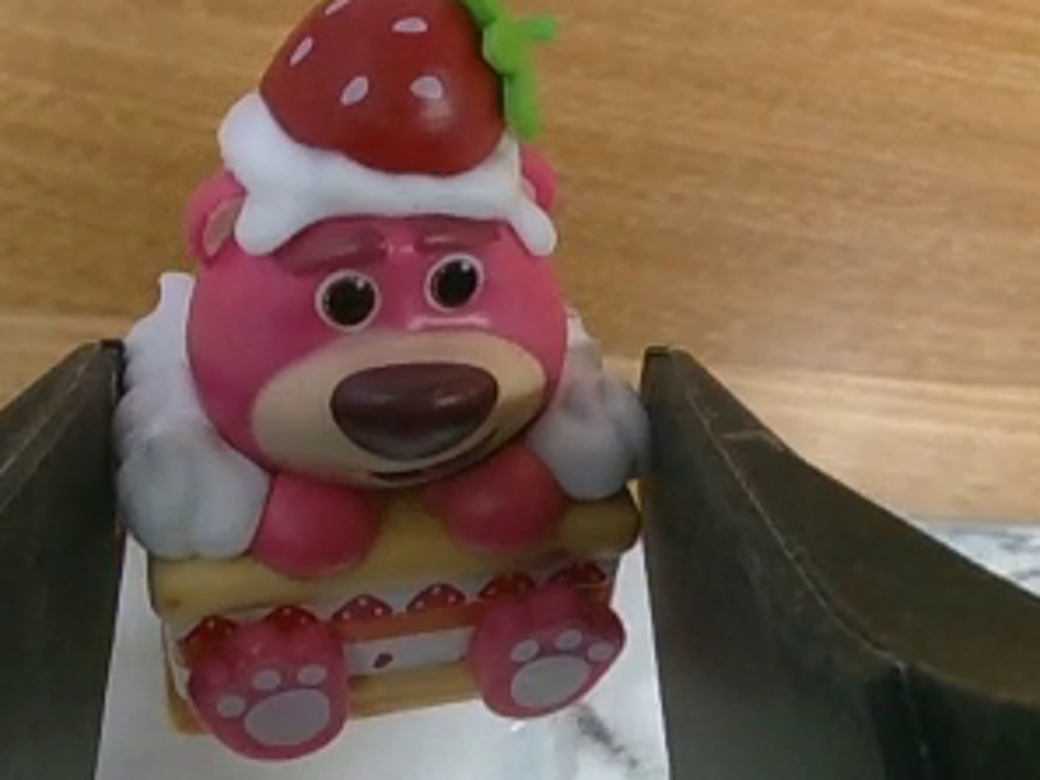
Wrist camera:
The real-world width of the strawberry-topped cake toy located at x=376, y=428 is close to 4.4cm.
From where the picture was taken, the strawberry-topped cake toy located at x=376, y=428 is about 11.7cm away.
